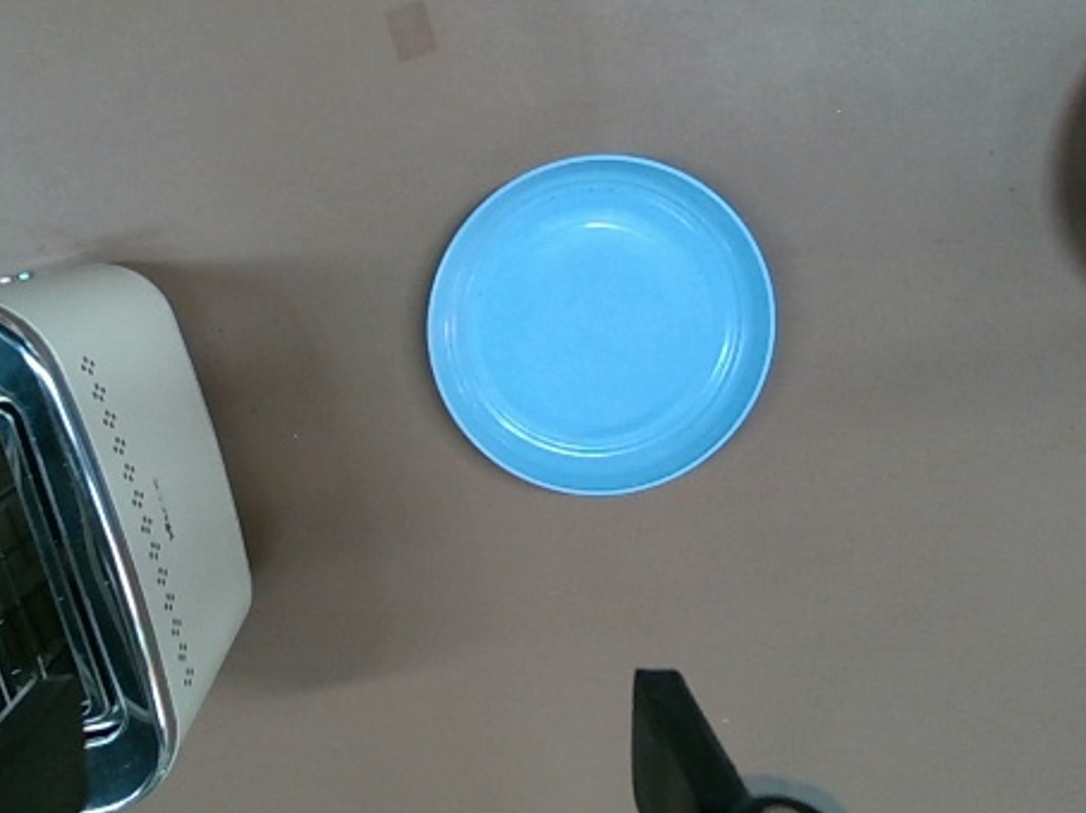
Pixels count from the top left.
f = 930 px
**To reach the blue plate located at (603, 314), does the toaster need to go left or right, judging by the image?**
Right.

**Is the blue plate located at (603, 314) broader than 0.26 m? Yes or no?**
No.

